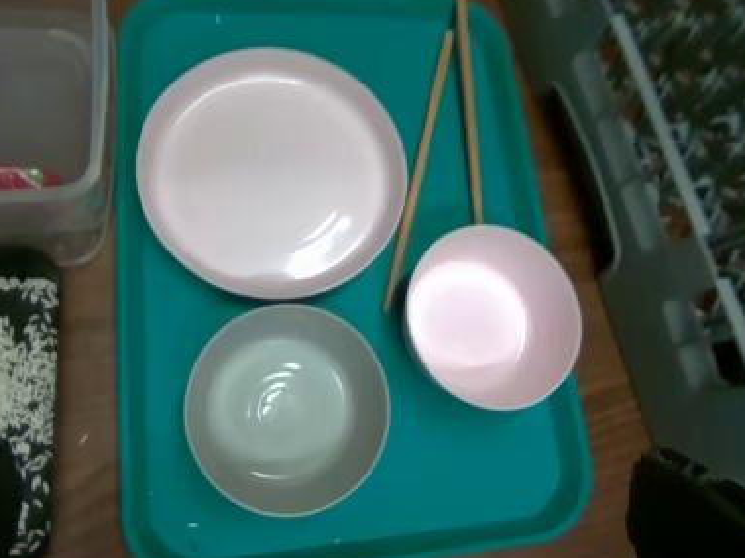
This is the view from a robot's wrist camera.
1. What's the approach-axis offset to the white bowl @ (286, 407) from the fingertips?
25.4 centimeters
2. Where is the white bowl left-right relative to the gripper fingers, and how far?
Left 2.7 centimeters
